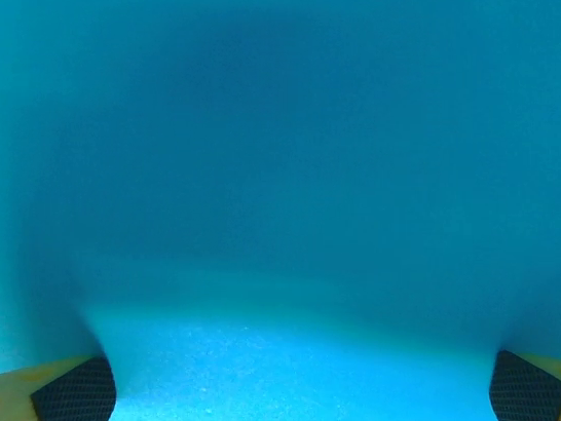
From the lens, pixel (499,73) is about 0.070 meters away.
From where the picture was taken, pixel (151,272) is about 0.084 meters away.
The actual distance between pixel (151,272) and pixel (107,365) is close to 0.029 meters.
